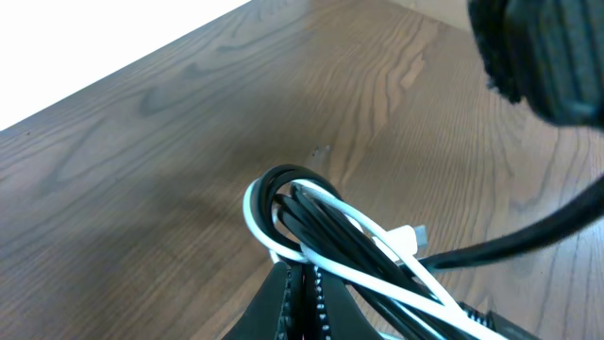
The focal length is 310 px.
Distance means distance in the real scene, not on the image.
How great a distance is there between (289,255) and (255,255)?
21.0cm

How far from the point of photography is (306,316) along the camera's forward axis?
0.08 m

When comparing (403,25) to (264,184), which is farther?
(403,25)

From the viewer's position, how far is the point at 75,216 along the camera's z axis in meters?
0.29

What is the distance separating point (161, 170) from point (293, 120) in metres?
0.17

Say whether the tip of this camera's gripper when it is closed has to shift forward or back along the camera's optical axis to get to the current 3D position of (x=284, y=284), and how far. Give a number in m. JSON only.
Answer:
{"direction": "back", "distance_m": 0.019}

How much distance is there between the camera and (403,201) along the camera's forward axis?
1.161 ft

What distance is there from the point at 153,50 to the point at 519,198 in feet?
1.79

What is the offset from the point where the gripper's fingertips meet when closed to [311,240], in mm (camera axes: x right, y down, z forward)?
(3, -12, 0)

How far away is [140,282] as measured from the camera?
265mm

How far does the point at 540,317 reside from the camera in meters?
0.29

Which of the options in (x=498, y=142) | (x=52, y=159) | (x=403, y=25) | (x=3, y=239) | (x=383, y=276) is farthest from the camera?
(x=403, y=25)

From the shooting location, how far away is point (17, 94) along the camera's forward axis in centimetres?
33.7

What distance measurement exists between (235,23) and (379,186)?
391 mm

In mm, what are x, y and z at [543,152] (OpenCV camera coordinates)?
(345, -26, 438)

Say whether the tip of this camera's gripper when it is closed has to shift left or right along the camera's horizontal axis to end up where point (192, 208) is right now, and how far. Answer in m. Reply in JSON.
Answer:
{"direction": "left", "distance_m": 0.115}

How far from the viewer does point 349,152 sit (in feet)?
1.28

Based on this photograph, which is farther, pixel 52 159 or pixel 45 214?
pixel 52 159

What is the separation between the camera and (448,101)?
0.48 meters

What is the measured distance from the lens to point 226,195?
32.9cm

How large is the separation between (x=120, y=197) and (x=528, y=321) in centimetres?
41.9

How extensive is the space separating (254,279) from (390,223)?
0.509 ft

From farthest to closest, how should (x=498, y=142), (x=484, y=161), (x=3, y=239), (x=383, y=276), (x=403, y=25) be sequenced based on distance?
(x=403, y=25) > (x=498, y=142) > (x=484, y=161) > (x=3, y=239) > (x=383, y=276)

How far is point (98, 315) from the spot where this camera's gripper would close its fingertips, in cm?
24.0

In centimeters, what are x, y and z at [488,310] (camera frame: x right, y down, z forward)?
(17.6, 13.4, 29.0)

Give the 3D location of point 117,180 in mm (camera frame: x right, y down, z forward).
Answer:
(-198, 11, 322)

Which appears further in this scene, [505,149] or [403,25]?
[403,25]
